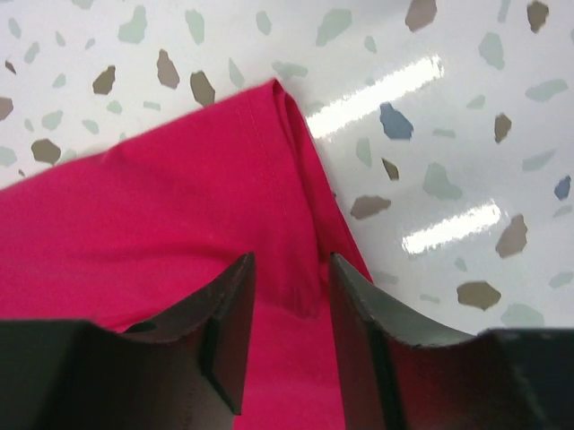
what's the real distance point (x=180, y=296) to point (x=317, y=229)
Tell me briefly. That's roughly 92 mm.
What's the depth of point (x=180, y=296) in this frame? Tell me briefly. It's 209 mm away.
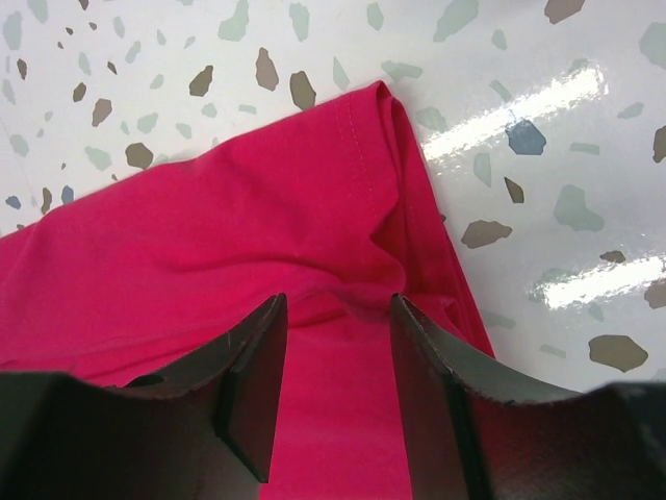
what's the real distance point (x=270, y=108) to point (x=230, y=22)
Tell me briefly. That's roughly 48 mm.
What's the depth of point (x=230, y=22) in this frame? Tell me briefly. It's 206 mm away.
